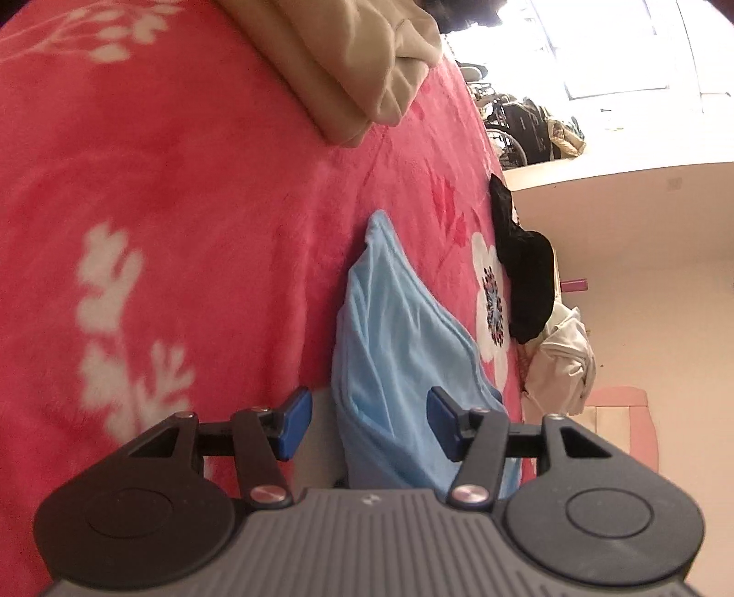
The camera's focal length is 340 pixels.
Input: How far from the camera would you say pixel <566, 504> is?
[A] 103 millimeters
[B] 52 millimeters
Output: B
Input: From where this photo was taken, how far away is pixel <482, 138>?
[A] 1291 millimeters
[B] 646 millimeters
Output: B
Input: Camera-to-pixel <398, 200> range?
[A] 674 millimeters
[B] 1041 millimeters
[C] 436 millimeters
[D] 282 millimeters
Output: D
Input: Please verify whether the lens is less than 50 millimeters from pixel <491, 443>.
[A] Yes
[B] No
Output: B
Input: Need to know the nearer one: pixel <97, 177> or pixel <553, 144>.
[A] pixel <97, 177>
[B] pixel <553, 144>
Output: A
